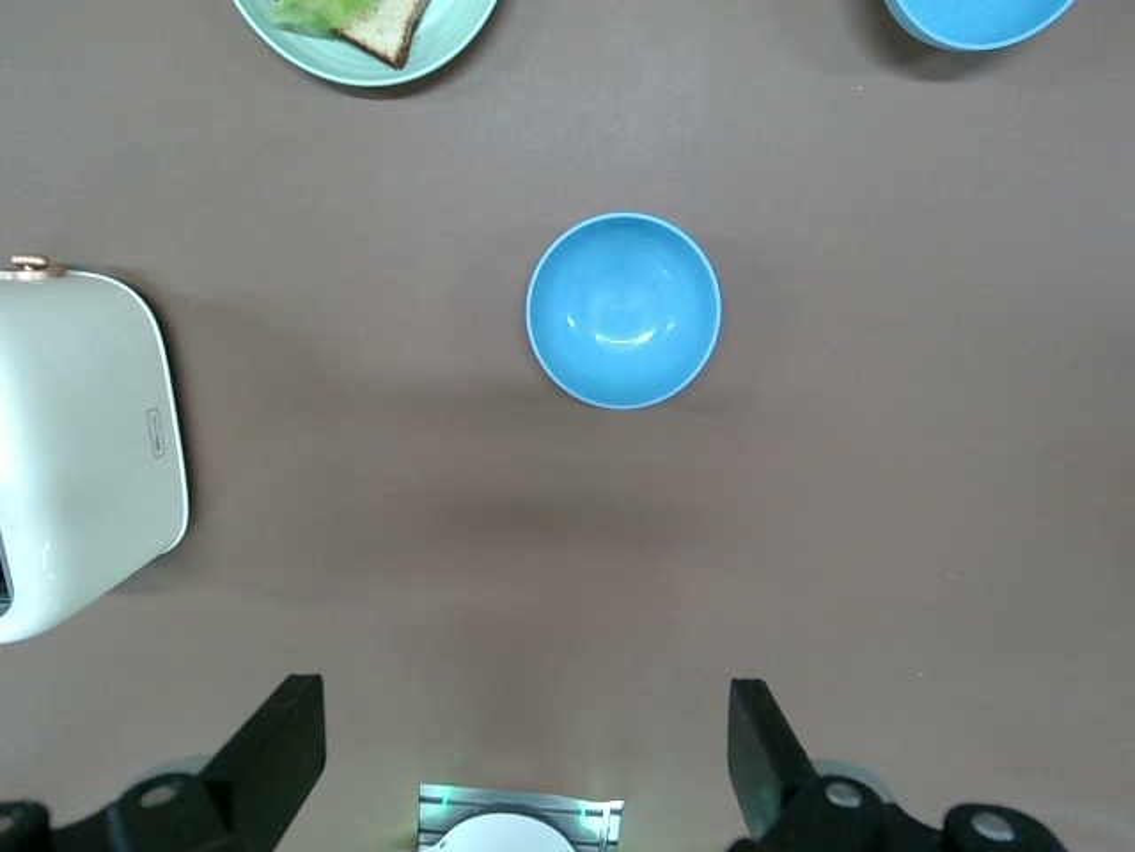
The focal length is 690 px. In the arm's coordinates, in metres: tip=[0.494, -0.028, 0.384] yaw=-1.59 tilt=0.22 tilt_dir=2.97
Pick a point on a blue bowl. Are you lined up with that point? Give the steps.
Blue bowl: at (625, 297)
Where the gripper would land: (574, 369)
Error right in the picture ~ 0.037 m
Error up in the picture ~ 0.050 m
Picture right, in the arm's axes = (cos(yaw), sin(yaw)) = (cos(-1.59), sin(-1.59)) = (-0.019, -1.000)
Picture up, in the arm's axes = (-sin(yaw), cos(yaw)) = (1.000, -0.019)
Move = error right * picture right + error up * picture up = 0.037 * (-0.019, -1.000) + 0.050 * (1.000, -0.019) = (0.049, -0.038) m
Target = tip + move = (0.494, -0.028) + (0.049, -0.038) = (0.543, -0.066) m
Distance to move = sqrt(0.049**2 + (-0.038)**2) = 0.062 m
Lined up (within 0.02 m)? 0.062 >= 0.02, so no
